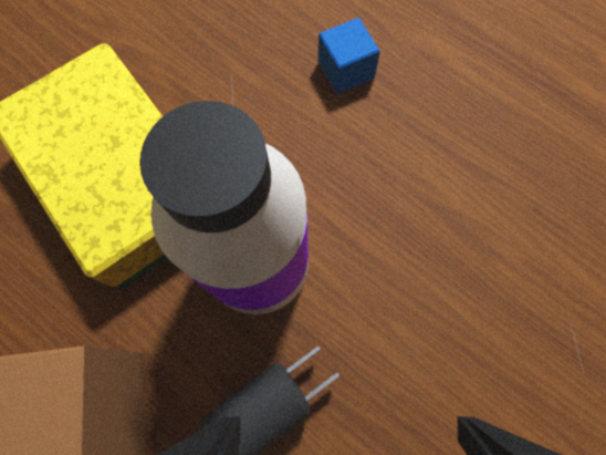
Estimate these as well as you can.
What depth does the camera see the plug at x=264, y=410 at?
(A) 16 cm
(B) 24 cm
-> (A) 16 cm
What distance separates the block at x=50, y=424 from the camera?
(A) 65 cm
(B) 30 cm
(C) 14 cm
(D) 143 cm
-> (C) 14 cm
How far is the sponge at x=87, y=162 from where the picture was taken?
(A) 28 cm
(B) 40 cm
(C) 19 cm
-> (C) 19 cm
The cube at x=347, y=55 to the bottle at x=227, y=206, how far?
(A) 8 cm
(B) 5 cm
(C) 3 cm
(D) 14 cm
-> (D) 14 cm
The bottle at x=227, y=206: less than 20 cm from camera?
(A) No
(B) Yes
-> (B) Yes
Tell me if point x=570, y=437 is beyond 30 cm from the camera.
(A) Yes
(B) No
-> (B) No
